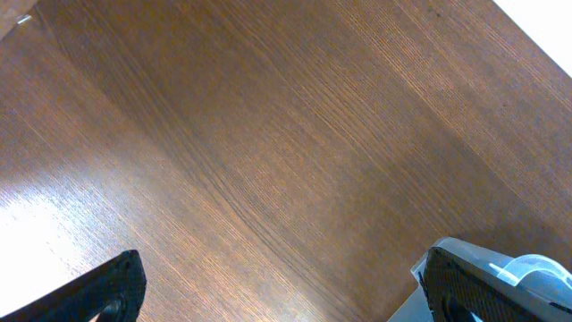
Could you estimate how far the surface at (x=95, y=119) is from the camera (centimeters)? Roughly 36.8 cm
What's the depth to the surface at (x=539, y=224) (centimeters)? Roughly 36.7 cm
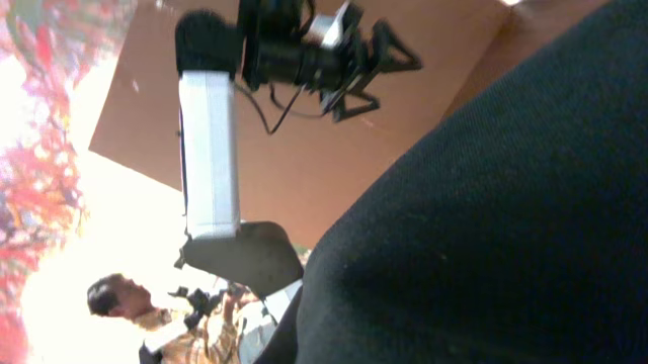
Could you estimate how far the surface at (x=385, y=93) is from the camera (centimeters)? Roughly 85.0 cm
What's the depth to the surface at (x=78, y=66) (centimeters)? Roughly 219.1 cm
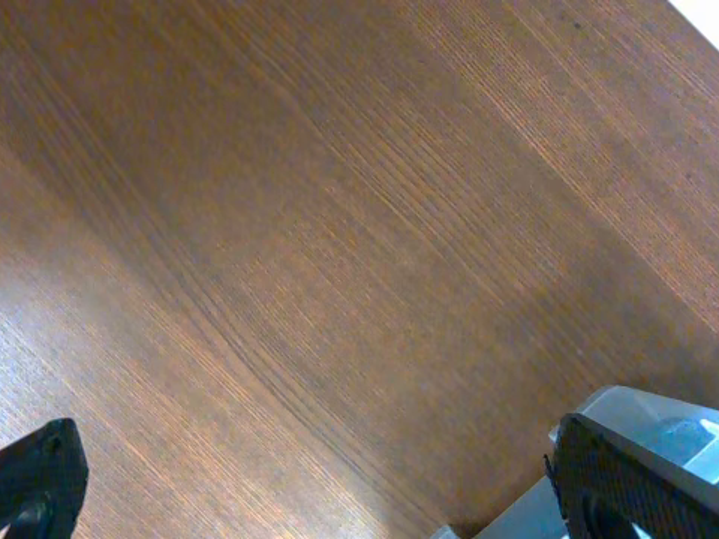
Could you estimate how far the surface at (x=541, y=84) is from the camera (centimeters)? Roughly 37.3 cm
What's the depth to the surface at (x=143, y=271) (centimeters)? Roughly 35.6 cm
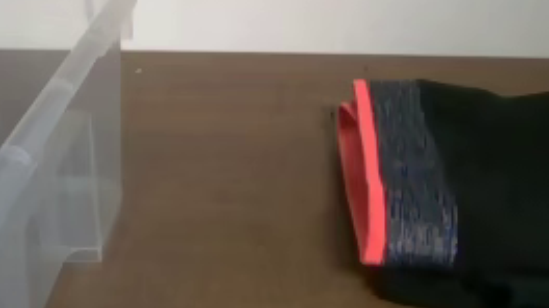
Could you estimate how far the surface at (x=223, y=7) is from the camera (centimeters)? Roughly 60.7 cm
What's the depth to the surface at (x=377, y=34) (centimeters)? Roughly 61.9 cm
